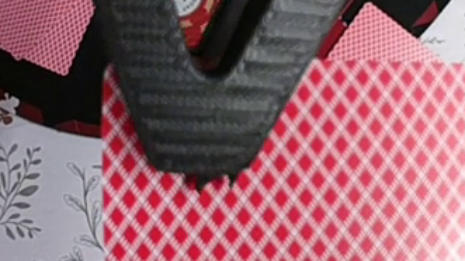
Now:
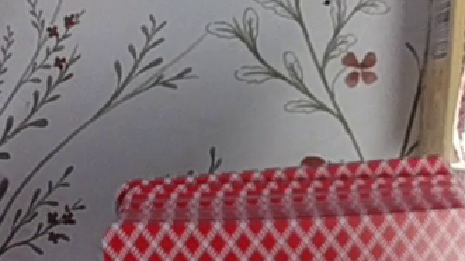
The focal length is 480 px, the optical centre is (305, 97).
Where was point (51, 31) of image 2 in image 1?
out of view
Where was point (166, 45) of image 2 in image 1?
out of view
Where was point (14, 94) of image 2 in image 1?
out of view
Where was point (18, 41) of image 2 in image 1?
out of view
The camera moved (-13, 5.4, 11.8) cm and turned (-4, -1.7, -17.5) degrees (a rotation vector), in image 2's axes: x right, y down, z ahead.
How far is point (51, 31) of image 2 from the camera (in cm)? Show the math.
In image 1: out of view, so can't triangulate
Depth ≈ 13.7 cm
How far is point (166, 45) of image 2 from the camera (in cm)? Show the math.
In image 1: out of view, so can't triangulate
Depth ≈ 14.1 cm
